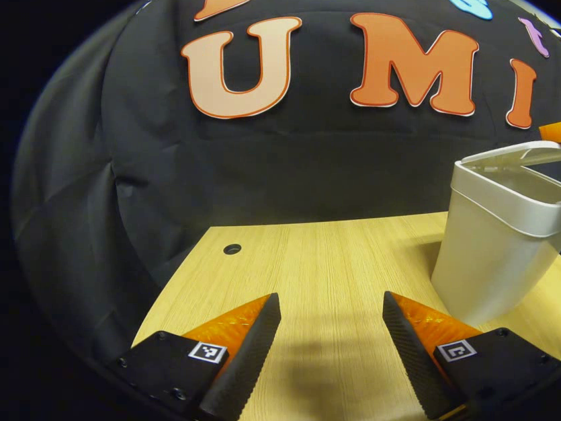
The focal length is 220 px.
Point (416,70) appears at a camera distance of 0.30 meters.
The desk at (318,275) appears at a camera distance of 0.46 meters.
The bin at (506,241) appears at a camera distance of 0.14 meters.
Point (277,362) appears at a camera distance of 0.28 meters.
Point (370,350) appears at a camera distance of 0.27 meters.
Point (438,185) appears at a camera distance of 0.46 meters.
